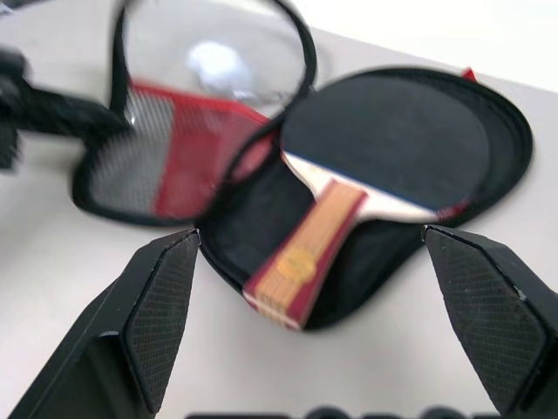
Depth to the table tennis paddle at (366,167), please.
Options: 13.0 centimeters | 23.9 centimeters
23.9 centimeters

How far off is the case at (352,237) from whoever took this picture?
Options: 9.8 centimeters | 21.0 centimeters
21.0 centimeters

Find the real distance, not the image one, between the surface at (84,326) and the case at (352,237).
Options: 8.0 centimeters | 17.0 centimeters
17.0 centimeters

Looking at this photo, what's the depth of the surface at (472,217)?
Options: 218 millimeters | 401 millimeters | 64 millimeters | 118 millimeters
218 millimeters

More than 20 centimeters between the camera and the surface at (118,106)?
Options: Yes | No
Yes

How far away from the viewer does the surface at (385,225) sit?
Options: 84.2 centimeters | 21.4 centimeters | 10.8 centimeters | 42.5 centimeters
21.4 centimeters

